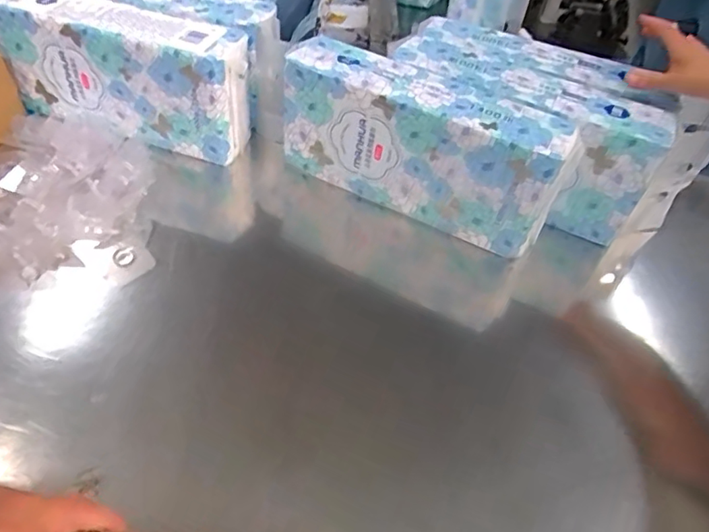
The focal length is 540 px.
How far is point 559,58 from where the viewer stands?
72.8 centimetres

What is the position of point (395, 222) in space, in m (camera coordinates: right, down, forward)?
(0.055, -0.059, 0.734)

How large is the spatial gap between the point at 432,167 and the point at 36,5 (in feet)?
1.742

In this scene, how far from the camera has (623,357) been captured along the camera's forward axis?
76.2 centimetres

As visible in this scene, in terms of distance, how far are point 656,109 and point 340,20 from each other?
0.696 metres

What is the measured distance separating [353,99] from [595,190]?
0.313 metres

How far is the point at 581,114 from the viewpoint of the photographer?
0.631m

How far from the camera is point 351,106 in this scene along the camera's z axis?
640 millimetres

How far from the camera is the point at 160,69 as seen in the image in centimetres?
64.5

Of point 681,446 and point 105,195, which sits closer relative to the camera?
point 105,195

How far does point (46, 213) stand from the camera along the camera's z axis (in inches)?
24.28

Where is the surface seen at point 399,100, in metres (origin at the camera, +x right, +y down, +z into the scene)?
(0.051, -0.188, 0.614)

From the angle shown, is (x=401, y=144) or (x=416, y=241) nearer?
(x=401, y=144)

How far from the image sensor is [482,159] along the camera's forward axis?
60.6 centimetres

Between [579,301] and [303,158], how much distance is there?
1.446ft

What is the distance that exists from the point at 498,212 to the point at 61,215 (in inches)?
20.16

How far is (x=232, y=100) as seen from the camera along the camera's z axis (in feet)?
2.229

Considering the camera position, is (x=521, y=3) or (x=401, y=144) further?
(x=521, y=3)

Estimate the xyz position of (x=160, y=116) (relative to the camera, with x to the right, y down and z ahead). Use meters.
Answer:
(-0.256, -0.198, 0.701)

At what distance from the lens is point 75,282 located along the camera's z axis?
0.617m

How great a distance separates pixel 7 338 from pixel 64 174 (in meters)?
0.204
